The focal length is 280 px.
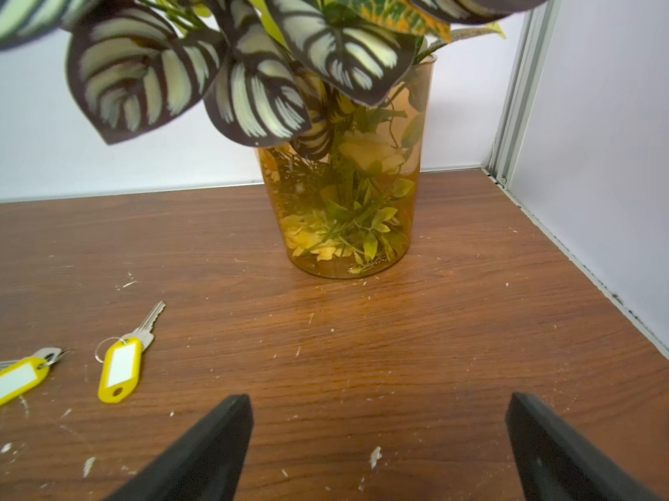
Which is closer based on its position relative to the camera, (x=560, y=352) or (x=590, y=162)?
(x=560, y=352)

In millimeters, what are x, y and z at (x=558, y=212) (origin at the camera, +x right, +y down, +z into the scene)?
(311, -49, 353)

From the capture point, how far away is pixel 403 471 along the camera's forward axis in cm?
15.3

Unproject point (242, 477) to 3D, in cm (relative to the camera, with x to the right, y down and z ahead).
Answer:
(-5.1, 12.0, 16.6)

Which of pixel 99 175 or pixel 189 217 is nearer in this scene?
pixel 189 217

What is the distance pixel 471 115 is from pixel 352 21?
1.319ft

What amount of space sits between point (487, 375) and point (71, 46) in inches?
10.33

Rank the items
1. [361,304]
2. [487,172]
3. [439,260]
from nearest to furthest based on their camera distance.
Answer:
[361,304] → [439,260] → [487,172]

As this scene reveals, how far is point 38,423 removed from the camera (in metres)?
0.213

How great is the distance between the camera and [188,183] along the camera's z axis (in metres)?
0.485

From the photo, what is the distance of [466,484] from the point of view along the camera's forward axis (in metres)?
0.143

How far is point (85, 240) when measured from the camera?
402mm

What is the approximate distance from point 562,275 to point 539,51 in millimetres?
316

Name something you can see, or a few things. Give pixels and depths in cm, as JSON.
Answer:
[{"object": "amber vase", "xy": [345, 196], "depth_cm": 23.7}]

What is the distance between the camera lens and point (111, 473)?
0.181 metres

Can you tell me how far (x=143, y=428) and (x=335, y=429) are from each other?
125 millimetres

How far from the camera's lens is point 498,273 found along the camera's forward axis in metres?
0.264

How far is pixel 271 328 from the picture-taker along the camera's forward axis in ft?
0.813
